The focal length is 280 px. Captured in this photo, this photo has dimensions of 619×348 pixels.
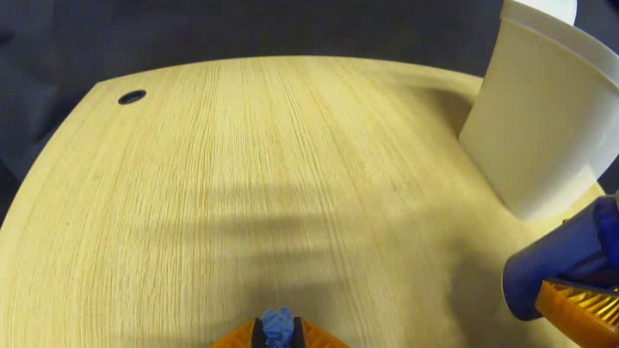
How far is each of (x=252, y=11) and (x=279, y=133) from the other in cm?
27.4

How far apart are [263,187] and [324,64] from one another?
13.77 inches

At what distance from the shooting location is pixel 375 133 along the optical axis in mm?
357

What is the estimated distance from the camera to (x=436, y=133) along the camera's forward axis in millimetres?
381

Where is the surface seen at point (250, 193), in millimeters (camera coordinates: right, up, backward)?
(-58, -21, -266)

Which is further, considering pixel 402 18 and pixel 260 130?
pixel 402 18

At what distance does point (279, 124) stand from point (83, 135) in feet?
0.979

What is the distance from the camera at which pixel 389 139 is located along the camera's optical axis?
0.350 m

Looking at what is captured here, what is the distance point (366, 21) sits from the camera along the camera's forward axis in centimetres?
45.2

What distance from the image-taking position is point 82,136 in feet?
1.008

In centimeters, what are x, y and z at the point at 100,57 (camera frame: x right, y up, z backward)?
(-37.8, 27.3, -36.6)

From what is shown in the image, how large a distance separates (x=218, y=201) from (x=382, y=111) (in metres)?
0.282

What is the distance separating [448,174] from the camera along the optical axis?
0.321 meters

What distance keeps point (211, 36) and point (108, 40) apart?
195 millimetres

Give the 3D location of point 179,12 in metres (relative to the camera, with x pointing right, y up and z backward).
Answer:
(-0.203, 0.324, -0.355)

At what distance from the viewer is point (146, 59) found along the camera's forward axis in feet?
1.371

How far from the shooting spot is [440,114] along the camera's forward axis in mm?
425

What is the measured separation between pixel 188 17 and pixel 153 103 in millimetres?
190

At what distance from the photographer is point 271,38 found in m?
0.452
